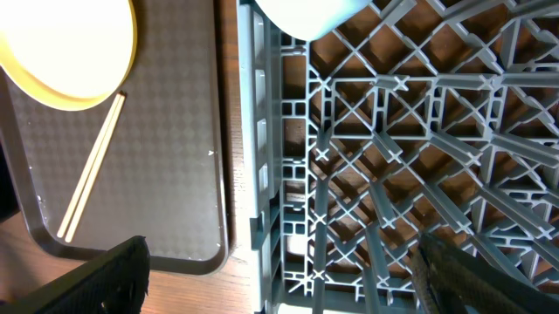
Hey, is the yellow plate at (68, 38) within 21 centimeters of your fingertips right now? No
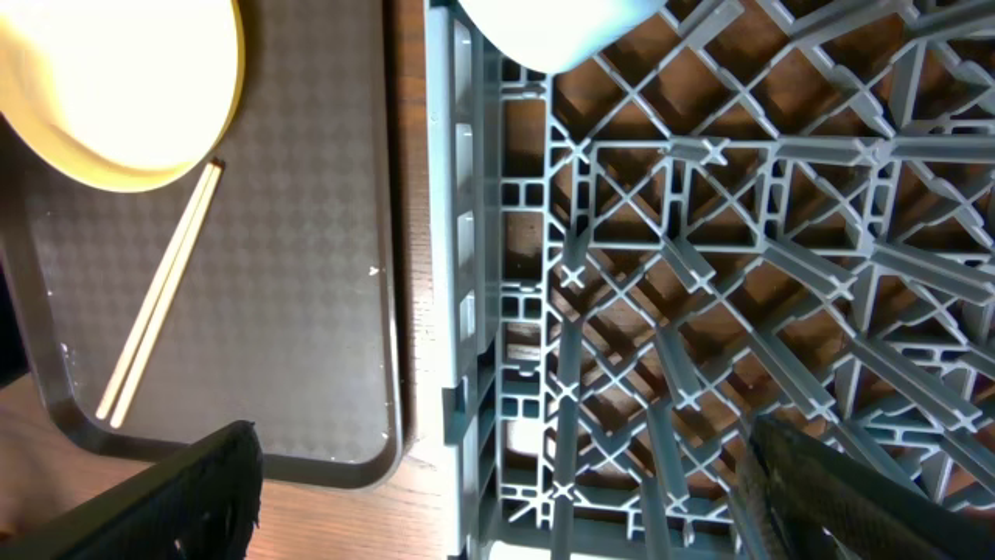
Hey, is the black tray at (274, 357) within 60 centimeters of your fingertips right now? Yes
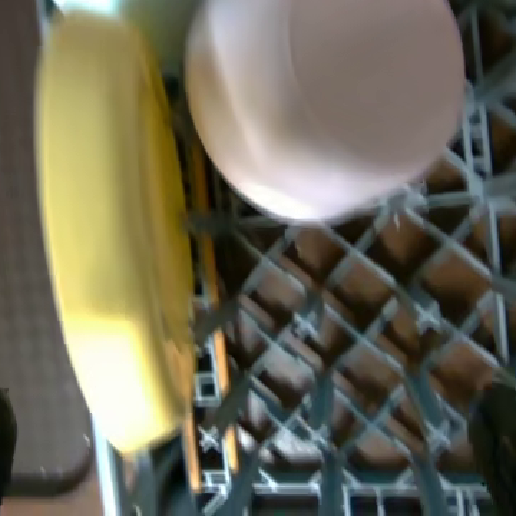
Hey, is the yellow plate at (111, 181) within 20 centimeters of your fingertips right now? Yes
